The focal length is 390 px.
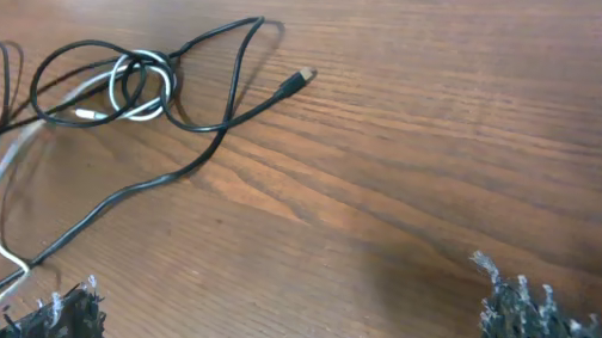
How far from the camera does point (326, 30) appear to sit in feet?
1.03

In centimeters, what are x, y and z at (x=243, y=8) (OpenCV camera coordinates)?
(-5.4, -14.8, 36.1)

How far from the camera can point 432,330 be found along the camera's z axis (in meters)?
0.19

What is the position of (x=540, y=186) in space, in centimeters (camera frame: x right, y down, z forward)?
(12.4, 1.0, 20.7)

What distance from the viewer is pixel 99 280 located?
258 millimetres

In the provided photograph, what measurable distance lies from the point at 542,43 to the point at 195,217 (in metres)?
0.25

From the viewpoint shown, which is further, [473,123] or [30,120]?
[30,120]

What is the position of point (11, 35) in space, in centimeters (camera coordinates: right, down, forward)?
(-37.7, -17.4, 48.8)

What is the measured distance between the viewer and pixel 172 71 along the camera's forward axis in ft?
1.11

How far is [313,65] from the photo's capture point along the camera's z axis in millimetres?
299

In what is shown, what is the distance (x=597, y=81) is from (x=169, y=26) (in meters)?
0.35

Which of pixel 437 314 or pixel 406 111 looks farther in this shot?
pixel 406 111

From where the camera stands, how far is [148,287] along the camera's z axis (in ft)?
0.80

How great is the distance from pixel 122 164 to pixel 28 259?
0.10 meters

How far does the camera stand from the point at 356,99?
27.0 centimetres

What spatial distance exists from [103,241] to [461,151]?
0.820 ft

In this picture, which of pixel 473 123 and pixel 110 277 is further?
pixel 110 277

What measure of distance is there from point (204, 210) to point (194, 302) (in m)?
0.06

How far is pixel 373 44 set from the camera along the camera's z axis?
29.1 cm

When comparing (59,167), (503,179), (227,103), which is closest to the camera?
(503,179)

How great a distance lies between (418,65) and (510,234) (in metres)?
0.13

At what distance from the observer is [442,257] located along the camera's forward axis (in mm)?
203

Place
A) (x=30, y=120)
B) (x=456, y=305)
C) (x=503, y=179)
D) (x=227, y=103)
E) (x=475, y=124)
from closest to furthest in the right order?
(x=456, y=305) → (x=503, y=179) → (x=475, y=124) → (x=227, y=103) → (x=30, y=120)
